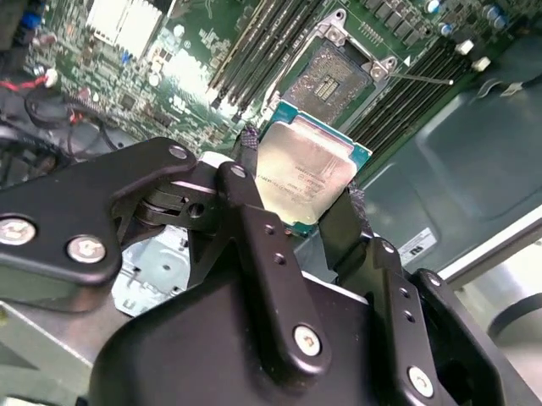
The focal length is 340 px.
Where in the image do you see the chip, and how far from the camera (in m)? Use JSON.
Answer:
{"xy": [309, 161], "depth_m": 0.141}

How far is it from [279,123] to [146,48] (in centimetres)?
19.4

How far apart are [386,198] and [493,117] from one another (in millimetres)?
98

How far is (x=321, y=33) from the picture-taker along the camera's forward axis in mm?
257

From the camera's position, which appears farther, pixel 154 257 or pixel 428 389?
pixel 154 257

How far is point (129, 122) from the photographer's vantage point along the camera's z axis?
307 mm

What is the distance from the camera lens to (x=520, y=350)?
0.31 metres

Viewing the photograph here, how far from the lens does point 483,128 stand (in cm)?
24.1

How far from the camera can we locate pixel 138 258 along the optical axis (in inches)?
11.64

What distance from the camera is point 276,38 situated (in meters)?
0.26

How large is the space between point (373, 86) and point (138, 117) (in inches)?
8.18

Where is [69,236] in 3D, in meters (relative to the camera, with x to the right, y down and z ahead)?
(-0.037, 0.006, 0.061)

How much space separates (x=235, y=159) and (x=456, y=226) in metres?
0.16

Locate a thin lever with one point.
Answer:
(419,78)

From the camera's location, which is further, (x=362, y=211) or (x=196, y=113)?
(x=196, y=113)

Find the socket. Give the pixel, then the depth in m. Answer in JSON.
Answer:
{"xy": [332, 80], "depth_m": 0.276}

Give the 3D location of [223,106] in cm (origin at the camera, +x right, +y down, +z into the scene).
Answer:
(-3.9, -7.9, 27.9)

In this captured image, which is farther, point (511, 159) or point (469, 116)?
point (469, 116)

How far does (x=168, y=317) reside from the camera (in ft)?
0.20

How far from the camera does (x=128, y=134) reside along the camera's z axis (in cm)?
32.5
